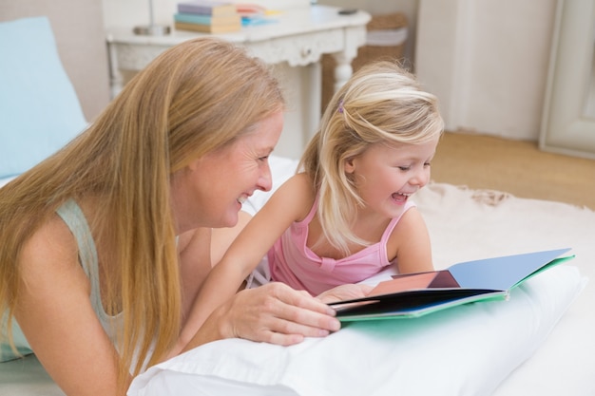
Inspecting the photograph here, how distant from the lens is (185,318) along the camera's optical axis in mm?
1220

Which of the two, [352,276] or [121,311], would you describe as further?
[352,276]

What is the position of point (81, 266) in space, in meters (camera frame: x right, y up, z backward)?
(-0.29, -0.09, -1.00)

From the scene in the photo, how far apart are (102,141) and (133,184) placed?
0.30 ft

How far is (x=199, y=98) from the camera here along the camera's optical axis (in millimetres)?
958

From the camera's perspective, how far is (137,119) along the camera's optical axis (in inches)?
37.4

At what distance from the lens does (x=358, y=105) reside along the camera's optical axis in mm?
1294

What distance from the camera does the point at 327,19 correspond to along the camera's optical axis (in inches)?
115

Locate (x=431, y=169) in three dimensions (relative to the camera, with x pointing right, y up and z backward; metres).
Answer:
(0.67, 0.14, -3.67)

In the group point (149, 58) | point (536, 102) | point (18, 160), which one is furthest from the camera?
point (536, 102)

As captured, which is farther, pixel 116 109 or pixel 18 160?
pixel 18 160

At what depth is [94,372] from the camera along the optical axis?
960 mm

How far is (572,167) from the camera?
361 centimetres

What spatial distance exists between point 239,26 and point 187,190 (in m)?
1.72

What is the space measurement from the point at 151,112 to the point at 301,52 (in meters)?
1.89

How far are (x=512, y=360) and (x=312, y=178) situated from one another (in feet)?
1.75

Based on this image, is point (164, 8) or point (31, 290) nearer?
point (31, 290)

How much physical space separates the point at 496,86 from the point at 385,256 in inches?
116

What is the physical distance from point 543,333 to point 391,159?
0.39m

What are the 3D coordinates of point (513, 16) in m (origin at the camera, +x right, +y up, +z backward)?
(1.14, 0.96, -3.91)

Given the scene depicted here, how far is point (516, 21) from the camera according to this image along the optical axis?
391 centimetres

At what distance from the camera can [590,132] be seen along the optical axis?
3.66 m

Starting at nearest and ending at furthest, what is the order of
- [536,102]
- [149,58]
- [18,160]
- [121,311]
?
[121,311]
[18,160]
[149,58]
[536,102]
